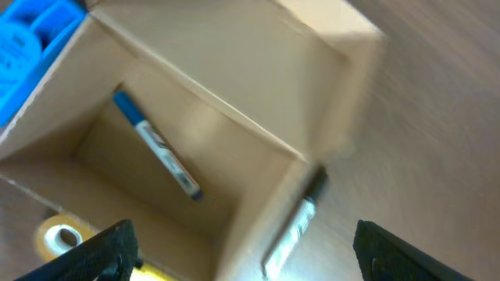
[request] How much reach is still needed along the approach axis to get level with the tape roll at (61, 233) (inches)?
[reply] Approx. 5.1 inches.
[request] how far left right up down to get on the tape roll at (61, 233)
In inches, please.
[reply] 7.9 inches to the left and 5.2 inches down.
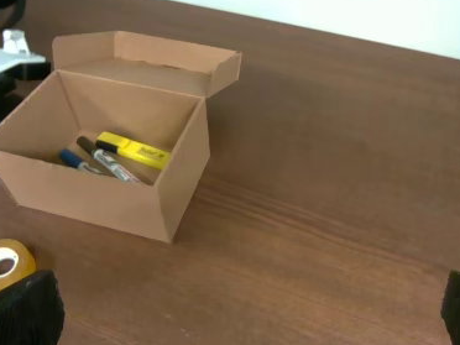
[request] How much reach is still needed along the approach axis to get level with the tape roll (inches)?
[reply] Approx. 9.9 inches.
